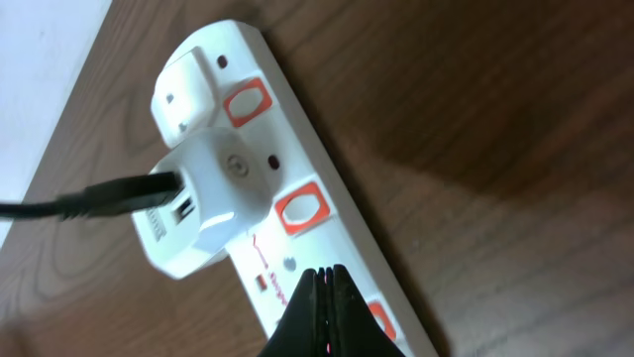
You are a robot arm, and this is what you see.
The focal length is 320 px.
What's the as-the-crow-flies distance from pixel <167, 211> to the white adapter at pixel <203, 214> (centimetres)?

2.1 centimetres

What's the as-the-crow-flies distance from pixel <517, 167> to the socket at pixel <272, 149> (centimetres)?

9.4 centimetres

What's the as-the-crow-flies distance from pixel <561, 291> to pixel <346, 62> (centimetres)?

11.8 centimetres

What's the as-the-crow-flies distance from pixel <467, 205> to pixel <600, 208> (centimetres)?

3.9 centimetres

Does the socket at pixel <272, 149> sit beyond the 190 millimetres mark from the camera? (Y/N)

N

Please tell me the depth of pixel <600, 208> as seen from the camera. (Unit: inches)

4.0 inches

